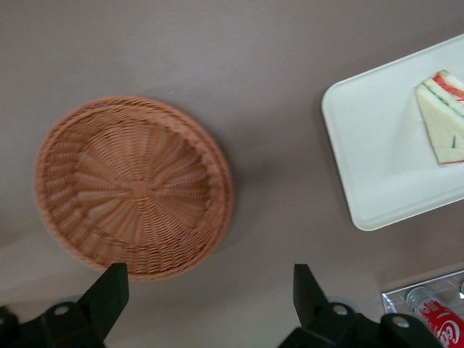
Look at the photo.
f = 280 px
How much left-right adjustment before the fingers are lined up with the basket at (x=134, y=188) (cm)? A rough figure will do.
left 15

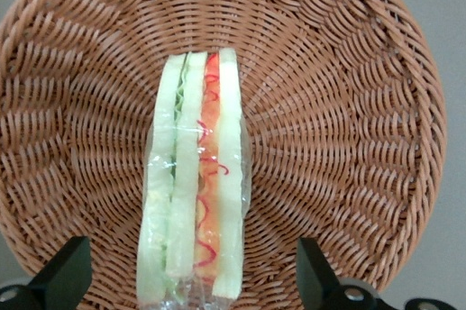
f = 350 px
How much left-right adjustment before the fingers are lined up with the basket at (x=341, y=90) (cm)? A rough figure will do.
right 10

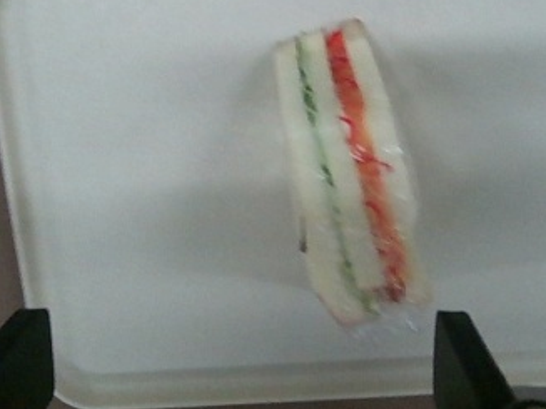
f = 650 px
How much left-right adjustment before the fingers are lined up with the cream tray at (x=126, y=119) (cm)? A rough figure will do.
left 8

